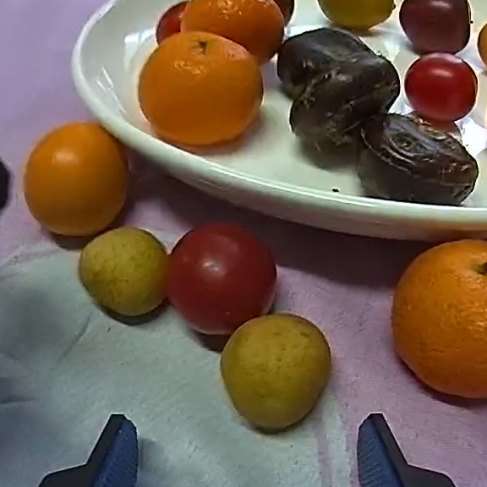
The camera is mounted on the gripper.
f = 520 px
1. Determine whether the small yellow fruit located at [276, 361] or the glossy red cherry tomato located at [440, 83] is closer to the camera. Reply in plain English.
Looking at the small yellow fruit located at [276, 361] and the glossy red cherry tomato located at [440, 83], what sits nearer the lens is the small yellow fruit.
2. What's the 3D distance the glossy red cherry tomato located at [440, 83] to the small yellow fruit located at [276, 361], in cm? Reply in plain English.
The direct distance between the glossy red cherry tomato located at [440, 83] and the small yellow fruit located at [276, 361] works out to 13.9 cm.
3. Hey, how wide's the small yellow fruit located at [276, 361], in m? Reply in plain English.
Measured across, the small yellow fruit located at [276, 361] comes to 0.027 m.
